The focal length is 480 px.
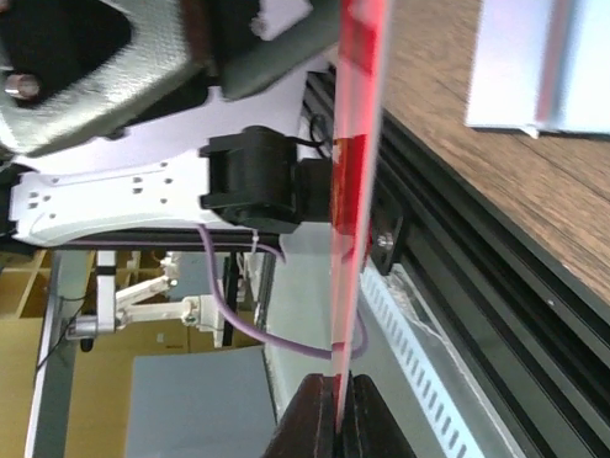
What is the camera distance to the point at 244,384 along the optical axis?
390.3cm

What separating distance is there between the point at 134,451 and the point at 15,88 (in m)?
3.81

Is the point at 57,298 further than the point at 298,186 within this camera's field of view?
Yes

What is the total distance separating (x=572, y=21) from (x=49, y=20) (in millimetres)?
220

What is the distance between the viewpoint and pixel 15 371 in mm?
3424

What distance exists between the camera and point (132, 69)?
10.7 cm

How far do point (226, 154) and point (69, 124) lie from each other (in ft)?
0.99

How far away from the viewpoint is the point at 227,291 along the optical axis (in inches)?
55.21

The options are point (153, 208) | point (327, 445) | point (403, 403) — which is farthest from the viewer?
point (153, 208)

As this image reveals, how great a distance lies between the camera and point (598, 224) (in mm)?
218

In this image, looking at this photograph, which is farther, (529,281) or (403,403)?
(403,403)

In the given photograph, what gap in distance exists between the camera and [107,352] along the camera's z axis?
4190 mm

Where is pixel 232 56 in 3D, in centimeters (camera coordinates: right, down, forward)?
(-2.5, -6.0, 16.8)

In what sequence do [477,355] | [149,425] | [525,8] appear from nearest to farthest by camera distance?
[525,8]
[477,355]
[149,425]

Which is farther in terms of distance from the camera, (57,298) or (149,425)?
(149,425)

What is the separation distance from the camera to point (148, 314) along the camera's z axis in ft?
4.64

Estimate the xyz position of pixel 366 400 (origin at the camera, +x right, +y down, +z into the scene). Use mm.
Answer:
(10, 28, 79)

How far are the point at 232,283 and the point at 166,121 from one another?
2.468 feet

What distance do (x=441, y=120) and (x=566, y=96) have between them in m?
0.13

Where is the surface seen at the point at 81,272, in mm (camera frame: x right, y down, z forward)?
(-425, 84, 937)

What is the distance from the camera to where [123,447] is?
3.43 metres

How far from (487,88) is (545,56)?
0.04 meters

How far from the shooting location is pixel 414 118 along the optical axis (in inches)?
15.44
